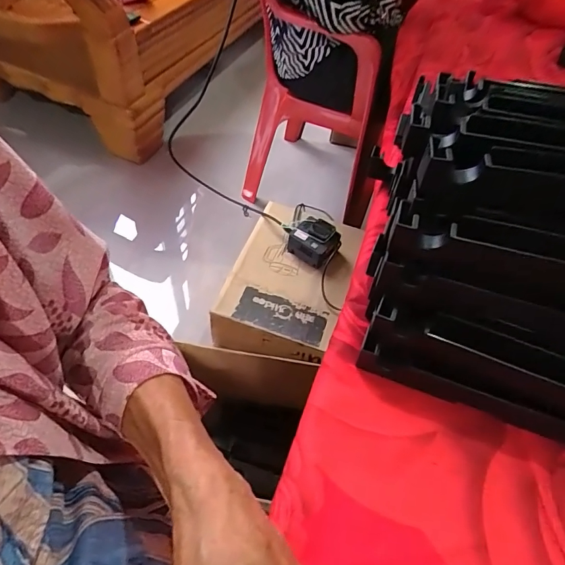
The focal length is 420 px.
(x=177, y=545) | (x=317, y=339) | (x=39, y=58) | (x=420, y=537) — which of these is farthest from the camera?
(x=39, y=58)

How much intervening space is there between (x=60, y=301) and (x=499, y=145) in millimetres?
310

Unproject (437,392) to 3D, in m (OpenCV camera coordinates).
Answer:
(0.121, 0.085, 0.329)

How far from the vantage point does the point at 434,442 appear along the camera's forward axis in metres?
0.31

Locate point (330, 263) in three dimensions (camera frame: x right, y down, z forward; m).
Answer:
(0.096, -0.037, 0.843)

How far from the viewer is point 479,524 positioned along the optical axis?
27.6 cm

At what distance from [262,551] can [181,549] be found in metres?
0.04

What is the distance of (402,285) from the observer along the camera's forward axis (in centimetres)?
30.6

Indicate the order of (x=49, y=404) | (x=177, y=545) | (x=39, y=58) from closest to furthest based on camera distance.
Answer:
(x=177, y=545)
(x=49, y=404)
(x=39, y=58)

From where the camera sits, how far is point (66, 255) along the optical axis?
25.6 cm

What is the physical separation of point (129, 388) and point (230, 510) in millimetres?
107

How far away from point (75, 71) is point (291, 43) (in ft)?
2.02

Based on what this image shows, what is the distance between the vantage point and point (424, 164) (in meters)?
0.29

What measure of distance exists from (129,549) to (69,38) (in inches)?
49.77

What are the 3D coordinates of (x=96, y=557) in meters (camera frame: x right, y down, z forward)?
(-0.097, 0.144, 0.221)

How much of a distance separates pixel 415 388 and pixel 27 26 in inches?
54.31

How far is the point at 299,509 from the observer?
0.28 meters

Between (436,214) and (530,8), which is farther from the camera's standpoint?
(530,8)

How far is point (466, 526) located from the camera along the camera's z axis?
275 mm

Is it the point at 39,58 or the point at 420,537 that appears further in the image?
the point at 39,58

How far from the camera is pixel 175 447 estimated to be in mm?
220

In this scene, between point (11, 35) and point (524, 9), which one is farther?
point (11, 35)

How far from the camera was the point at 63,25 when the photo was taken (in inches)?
43.25
